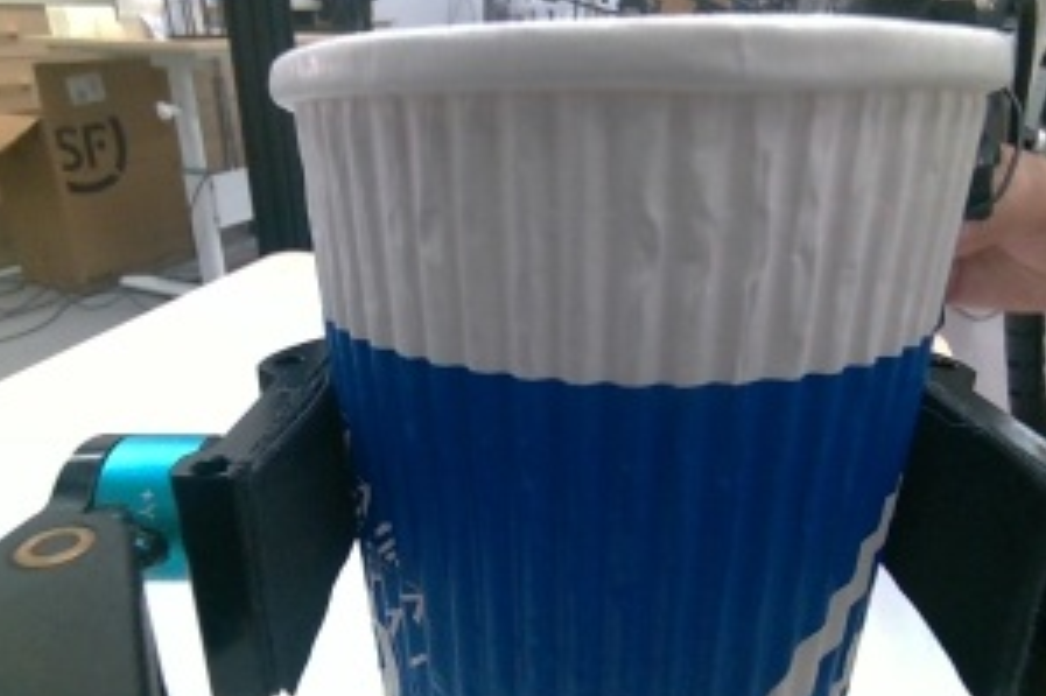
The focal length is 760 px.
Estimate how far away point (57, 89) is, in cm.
204.6
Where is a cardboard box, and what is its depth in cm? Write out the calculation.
Position in the image: (85, 155)
Endpoints: (49, 65), (89, 282)
Size in the image = sqrt((89 - 49)^2 + (282 - 65)^2) = 221 px
Actual size ≈ 60.0 cm
Depth = focal length * actual size / size in the image = 760 * 60.0 / 221 = 206.3 cm
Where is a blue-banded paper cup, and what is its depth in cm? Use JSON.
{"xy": [634, 204], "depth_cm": 5.8}
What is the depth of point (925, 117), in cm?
6.1
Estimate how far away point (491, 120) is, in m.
0.058
